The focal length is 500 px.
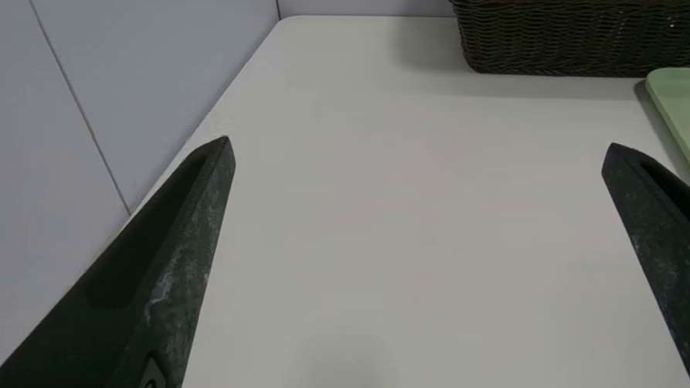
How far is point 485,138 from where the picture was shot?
422 millimetres

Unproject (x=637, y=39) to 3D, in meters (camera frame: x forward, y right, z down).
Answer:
(0.447, 0.279, -0.148)

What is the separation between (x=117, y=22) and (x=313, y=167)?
17.5cm

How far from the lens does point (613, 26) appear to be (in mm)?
439

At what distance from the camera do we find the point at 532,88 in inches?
19.02

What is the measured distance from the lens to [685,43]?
1.452 ft

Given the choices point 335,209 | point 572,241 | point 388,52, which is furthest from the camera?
point 388,52

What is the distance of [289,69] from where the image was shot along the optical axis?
0.56 meters

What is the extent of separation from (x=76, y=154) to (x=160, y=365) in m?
0.29

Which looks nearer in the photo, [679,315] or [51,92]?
[679,315]

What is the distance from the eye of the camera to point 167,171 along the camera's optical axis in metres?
0.42

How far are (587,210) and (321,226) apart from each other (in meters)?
0.19

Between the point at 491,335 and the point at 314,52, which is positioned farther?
the point at 314,52

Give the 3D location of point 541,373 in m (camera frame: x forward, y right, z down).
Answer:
(0.257, 0.103, 0.094)

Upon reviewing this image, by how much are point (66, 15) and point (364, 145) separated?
0.764 ft

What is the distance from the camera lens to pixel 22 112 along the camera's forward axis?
281 mm

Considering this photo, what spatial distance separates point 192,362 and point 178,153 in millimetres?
213

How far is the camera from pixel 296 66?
0.56 meters

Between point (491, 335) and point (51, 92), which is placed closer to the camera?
point (491, 335)

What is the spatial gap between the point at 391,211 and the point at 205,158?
0.26 meters

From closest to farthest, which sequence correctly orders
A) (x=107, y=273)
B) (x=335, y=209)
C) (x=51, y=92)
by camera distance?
(x=107, y=273) → (x=51, y=92) → (x=335, y=209)

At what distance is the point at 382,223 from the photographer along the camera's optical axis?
13.96 inches

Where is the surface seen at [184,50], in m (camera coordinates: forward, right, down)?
(0.449, -0.142, -0.128)
